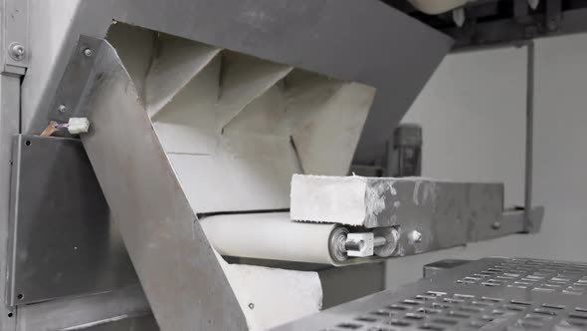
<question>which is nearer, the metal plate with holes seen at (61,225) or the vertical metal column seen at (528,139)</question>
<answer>metal plate with holes</answer>
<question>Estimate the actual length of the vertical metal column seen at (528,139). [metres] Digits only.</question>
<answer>0.50</answer>
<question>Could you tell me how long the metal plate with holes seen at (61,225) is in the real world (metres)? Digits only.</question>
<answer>0.28</answer>
